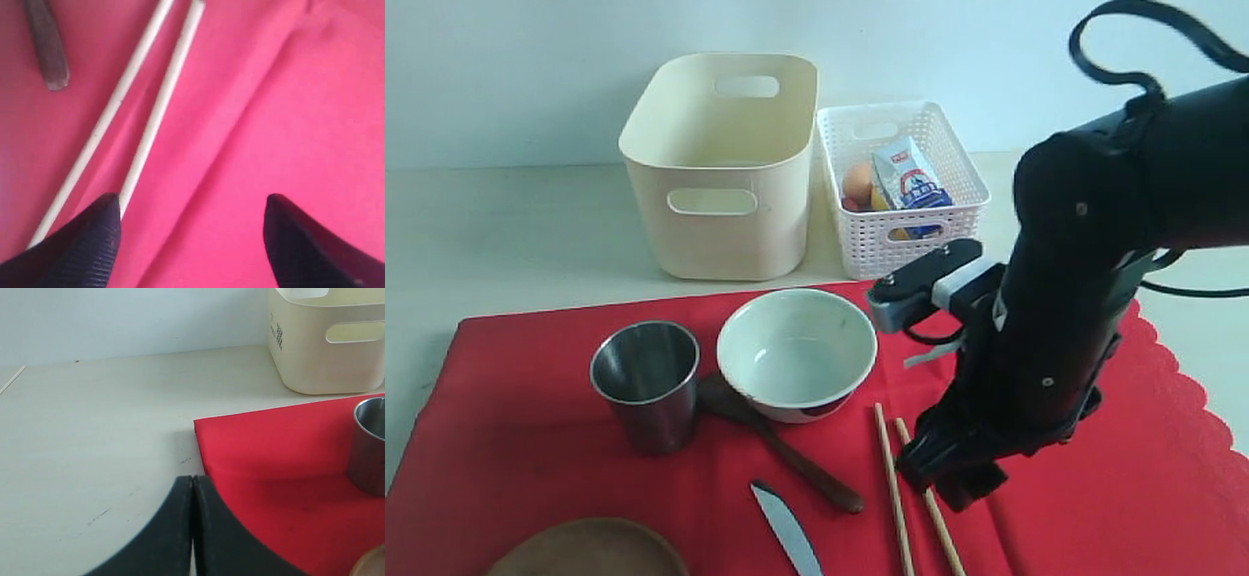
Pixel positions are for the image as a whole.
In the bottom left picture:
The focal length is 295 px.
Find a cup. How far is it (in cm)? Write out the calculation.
Location: (368, 445)
Edges: (366, 399), (366, 491)
Apparent size = 491 - 399 = 92 px
Actual size ~ 9.3 cm
Distance from the camera = focal length * actual size / apparent size = 295 * 9.3 / 92 = 29.8 cm
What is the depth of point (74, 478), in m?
0.372
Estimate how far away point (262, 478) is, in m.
0.331
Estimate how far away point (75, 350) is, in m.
0.658
